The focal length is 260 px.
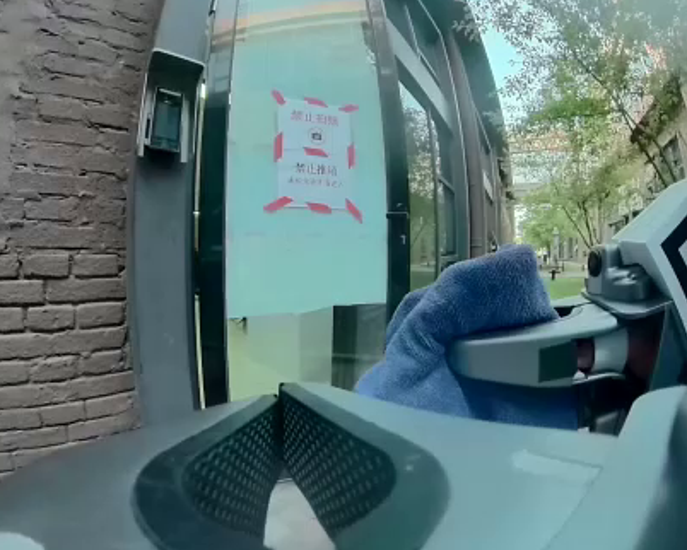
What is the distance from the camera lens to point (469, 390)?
0.161 metres

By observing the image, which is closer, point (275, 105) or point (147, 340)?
point (147, 340)

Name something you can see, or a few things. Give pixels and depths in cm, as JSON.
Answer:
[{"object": "cloth", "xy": [465, 333], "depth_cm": 16.5}]

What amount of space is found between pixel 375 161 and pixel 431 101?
233.4cm

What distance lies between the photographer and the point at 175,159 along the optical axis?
19.32 inches

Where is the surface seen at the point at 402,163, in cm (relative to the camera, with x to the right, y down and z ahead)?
(25.9, -46.3, 104.5)

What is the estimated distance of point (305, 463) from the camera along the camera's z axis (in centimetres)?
8.4

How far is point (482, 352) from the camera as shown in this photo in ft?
0.509

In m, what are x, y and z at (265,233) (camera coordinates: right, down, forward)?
(-0.258, -0.142, 0.830)

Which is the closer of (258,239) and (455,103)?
(258,239)

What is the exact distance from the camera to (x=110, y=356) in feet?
1.557

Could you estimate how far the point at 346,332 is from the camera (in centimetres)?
138.5

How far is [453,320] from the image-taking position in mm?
166

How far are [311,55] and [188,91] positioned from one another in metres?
0.659

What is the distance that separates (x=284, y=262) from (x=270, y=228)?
128 mm

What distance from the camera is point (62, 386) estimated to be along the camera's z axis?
0.370m

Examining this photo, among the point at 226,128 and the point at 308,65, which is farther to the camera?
the point at 308,65

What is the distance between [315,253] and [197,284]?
422 mm
